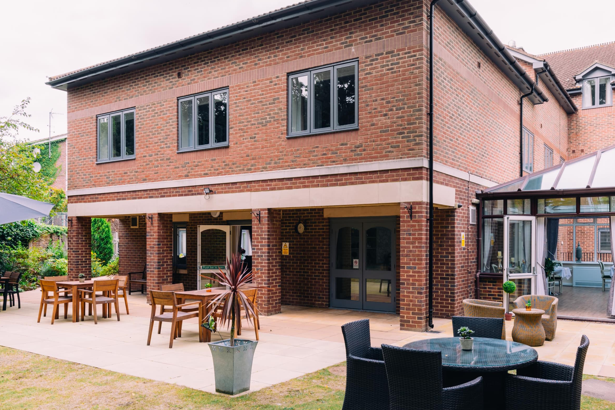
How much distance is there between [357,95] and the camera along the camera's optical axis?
9.67 metres

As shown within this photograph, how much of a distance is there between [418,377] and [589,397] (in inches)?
117

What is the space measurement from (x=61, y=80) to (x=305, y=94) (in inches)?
339

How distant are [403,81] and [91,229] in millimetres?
10967

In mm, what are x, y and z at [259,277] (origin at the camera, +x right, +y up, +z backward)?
(-1036, -1632, -10986)

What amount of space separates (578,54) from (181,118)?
19348mm

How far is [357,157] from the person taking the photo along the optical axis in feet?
31.4

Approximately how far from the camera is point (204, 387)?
5626mm

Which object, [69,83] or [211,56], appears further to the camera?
[69,83]

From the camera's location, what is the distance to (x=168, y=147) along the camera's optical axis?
516 inches

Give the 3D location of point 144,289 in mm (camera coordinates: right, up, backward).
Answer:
(-5218, -2795, -16421)

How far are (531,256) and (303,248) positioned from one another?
564 cm

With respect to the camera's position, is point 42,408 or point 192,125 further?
point 192,125

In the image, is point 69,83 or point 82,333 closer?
point 82,333

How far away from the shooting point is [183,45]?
12.3 metres

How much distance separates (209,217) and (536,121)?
11073mm

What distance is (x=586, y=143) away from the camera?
1923 cm

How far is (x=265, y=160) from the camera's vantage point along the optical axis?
1105 cm

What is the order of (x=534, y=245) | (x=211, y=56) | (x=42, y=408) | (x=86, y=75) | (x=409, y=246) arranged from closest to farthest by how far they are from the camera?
(x=42, y=408)
(x=409, y=246)
(x=534, y=245)
(x=211, y=56)
(x=86, y=75)

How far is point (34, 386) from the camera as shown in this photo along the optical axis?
19.5 feet

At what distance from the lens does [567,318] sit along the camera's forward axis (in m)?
9.66

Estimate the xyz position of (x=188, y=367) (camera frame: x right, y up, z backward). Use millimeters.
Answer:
(-1560, -2174, -6555)

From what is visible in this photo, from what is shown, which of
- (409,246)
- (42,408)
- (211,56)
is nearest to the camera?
(42,408)
